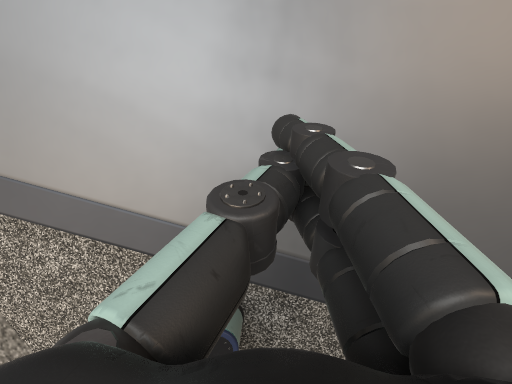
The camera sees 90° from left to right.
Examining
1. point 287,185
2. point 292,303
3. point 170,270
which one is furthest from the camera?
point 292,303

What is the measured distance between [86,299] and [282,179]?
4.363ft

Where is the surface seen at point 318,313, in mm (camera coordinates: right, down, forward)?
(263, 510, 1069)

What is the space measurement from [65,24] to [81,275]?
45.89 inches

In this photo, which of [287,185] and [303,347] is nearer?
[287,185]

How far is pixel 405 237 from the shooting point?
5.7 cm

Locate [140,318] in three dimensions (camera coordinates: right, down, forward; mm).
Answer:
(-24, 26, 53)

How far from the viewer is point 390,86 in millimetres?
212

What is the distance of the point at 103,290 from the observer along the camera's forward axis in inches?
43.12

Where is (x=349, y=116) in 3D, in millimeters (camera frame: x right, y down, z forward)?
(79, -64, 216)

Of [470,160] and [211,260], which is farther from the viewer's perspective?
[470,160]

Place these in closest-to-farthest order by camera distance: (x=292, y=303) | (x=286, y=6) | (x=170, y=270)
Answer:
(x=170, y=270) → (x=286, y=6) → (x=292, y=303)

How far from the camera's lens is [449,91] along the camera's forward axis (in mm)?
210

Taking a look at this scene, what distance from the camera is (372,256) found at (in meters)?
0.061

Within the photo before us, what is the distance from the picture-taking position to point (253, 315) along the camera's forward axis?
1082 millimetres

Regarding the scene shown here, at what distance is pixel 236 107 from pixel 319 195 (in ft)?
0.473

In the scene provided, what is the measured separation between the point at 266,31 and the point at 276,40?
11 millimetres

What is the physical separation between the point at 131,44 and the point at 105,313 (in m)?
0.233

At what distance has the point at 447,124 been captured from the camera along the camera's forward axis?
21.4 centimetres

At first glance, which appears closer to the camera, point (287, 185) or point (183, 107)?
point (287, 185)

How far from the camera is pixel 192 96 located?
219mm

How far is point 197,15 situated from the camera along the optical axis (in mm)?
211

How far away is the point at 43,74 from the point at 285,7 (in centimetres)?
21.5
